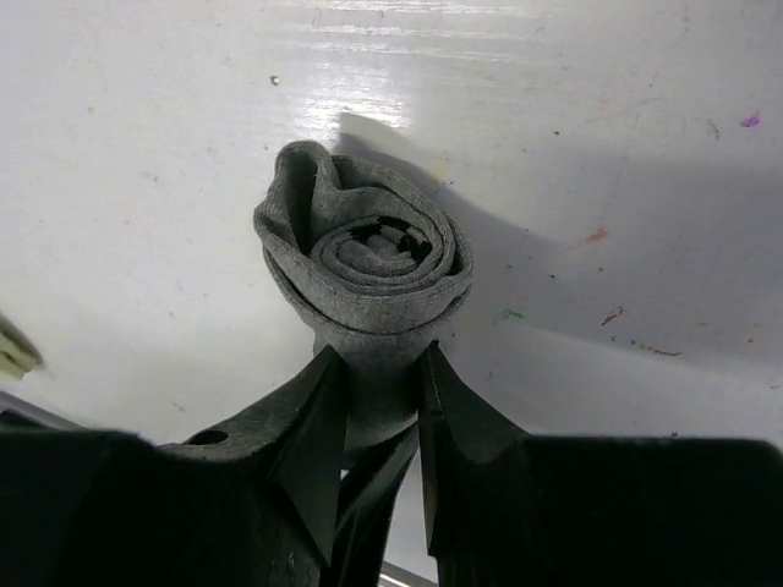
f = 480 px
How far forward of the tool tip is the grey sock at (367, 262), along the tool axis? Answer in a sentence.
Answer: The forward distance from the fingertips along the gripper's pointing direction to the grey sock at (367, 262) is 9 millimetres.
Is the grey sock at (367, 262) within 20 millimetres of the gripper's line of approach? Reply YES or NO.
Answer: NO
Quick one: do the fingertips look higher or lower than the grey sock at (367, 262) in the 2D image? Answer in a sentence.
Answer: The fingertips are lower in the 2D image.
